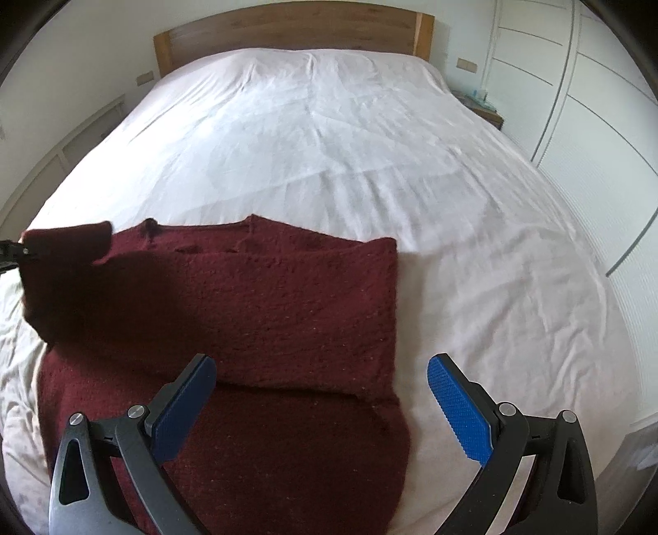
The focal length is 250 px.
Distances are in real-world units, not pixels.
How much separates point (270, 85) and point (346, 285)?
0.936 metres

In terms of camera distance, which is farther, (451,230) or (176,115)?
(176,115)

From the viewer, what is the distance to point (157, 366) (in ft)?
0.672

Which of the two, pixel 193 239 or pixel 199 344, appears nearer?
pixel 199 344

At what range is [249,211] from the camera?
332mm

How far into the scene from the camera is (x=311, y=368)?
0.211m

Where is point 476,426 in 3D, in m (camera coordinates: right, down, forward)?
(0.051, 0.048, 0.062)

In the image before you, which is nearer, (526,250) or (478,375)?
(478,375)

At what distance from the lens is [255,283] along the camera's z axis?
0.843ft

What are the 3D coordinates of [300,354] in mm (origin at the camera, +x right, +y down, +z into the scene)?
(-20, 65, 218)

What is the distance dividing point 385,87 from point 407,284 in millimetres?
898

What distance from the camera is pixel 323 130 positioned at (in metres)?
0.489

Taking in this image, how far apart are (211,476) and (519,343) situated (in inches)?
13.79

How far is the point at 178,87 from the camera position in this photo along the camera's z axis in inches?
32.11

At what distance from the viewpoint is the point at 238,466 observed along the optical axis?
0.166m

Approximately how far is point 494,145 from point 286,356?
0.726 m

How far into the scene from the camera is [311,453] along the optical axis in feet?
0.581

